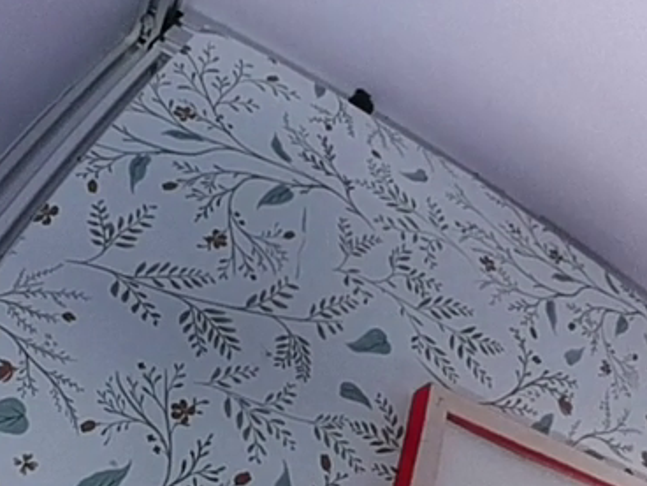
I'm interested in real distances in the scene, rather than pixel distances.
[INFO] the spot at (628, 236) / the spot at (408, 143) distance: 24 centimetres
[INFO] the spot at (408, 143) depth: 51 centimetres
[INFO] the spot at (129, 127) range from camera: 39 centimetres
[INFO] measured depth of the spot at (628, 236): 54 centimetres
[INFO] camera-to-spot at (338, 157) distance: 46 centimetres
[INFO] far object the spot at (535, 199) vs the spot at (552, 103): the spot at (535, 199)
